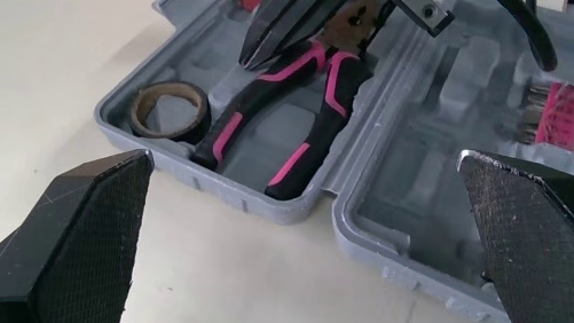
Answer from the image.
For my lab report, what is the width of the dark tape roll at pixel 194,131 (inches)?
That'd be about 1.7 inches.
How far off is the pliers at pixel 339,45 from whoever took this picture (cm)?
About 25.8 centimeters from the camera.
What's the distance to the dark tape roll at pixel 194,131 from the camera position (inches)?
8.9 inches.
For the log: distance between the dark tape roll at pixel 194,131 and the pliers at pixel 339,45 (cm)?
The distance is about 9.7 centimeters.
